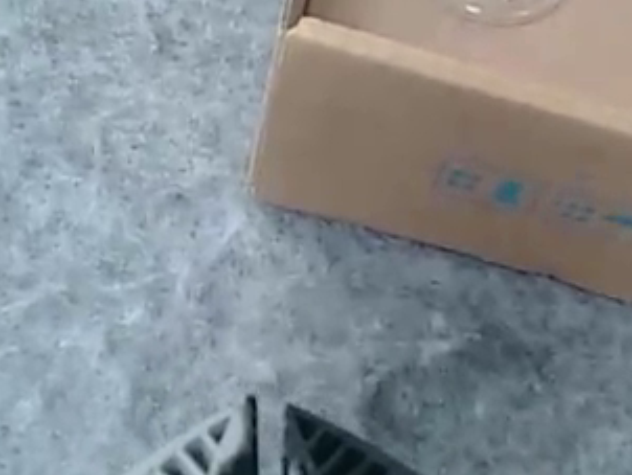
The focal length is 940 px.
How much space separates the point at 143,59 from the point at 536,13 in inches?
4.52

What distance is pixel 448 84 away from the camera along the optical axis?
17.6 cm

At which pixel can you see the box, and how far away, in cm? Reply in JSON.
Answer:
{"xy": [624, 210], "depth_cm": 20.0}

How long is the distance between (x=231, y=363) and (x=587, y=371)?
8.7cm

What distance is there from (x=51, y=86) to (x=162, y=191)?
1.65 inches

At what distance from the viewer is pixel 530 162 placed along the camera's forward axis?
0.19 metres

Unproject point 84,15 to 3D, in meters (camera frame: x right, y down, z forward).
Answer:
(-0.061, -0.059, 0.262)

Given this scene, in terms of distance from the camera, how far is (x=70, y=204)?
23.5 centimetres

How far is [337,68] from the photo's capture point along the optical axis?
18.0 cm

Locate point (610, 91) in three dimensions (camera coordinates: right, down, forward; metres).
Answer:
(0.085, -0.042, 0.273)

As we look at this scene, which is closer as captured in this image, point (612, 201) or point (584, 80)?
point (612, 201)

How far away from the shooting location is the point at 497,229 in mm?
221

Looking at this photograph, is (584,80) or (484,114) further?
(584,80)

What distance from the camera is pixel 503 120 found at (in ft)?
0.60

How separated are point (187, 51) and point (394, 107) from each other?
0.292 feet

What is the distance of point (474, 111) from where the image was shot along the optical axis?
18.2 centimetres

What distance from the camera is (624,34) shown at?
285 millimetres
